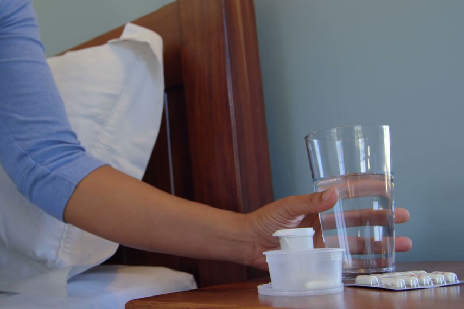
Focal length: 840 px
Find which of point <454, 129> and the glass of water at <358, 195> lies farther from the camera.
point <454, 129>

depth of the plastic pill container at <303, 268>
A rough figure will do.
Looks like 83 cm.

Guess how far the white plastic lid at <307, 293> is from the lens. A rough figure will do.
About 82 cm.

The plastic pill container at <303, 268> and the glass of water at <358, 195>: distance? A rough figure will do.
~13 cm

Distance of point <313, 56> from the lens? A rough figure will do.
Approximately 126 cm.

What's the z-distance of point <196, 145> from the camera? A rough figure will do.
Somewhere near 130 cm.

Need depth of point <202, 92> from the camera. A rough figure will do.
Point <202, 92> sits about 130 cm away.

